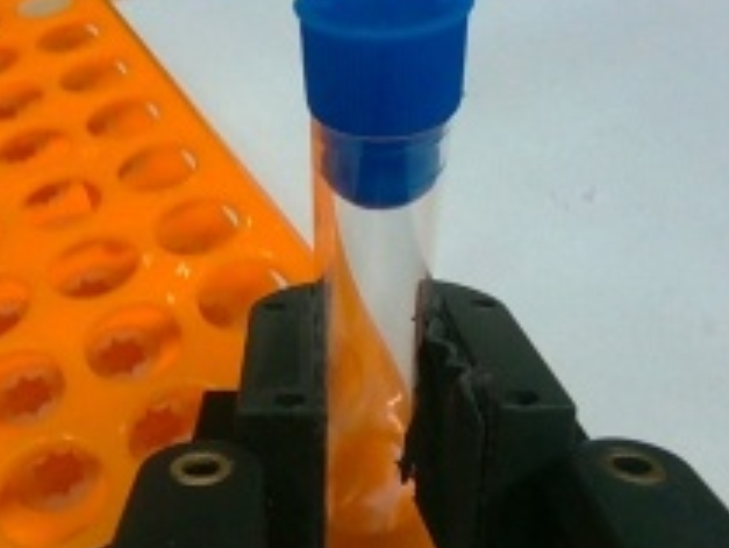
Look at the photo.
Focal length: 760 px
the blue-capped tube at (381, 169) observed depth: 0.066 meters
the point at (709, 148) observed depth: 0.259 meters
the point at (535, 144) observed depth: 0.258 meters
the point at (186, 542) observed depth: 0.059 meters
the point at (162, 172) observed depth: 0.172 meters
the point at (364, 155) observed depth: 0.065 meters
